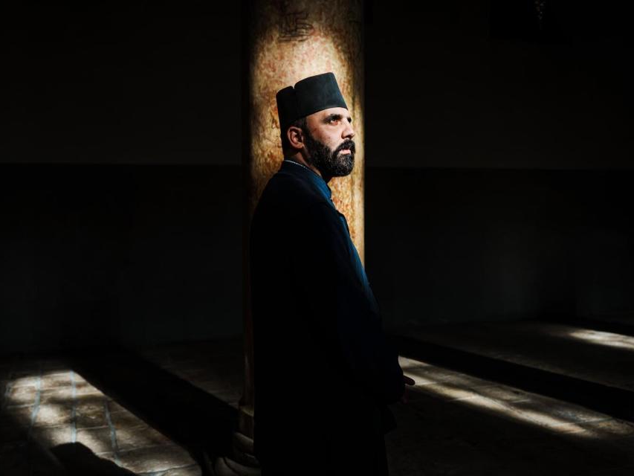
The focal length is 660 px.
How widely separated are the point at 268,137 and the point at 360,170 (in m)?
0.46

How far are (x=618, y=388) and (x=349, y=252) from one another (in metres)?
4.36

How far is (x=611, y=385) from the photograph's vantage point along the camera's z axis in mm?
5337

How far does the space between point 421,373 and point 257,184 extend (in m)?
3.18

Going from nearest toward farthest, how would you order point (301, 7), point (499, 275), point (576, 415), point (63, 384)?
point (301, 7) → point (576, 415) → point (63, 384) → point (499, 275)

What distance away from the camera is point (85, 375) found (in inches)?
229

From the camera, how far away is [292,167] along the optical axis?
1.92 m

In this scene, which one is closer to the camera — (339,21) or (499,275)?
(339,21)

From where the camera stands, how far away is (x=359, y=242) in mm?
3168

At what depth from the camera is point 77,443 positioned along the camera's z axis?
409cm

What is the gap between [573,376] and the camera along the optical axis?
222 inches

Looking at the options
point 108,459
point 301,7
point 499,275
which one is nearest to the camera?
point 301,7

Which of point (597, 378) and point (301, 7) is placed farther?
point (597, 378)

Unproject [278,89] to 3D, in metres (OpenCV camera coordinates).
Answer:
(-0.18, -0.69, 3.09)

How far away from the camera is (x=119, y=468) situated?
370 cm

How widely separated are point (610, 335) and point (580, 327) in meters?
0.46

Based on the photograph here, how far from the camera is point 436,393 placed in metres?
5.16

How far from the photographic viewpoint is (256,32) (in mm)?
3141

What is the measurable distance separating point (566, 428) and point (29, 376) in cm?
434

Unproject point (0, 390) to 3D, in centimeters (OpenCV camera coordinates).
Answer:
(-252, 121, 531)

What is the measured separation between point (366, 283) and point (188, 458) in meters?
2.52

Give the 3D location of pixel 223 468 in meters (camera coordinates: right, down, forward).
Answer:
(-0.49, 1.22, 3.51)

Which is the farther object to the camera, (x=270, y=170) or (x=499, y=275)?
(x=499, y=275)
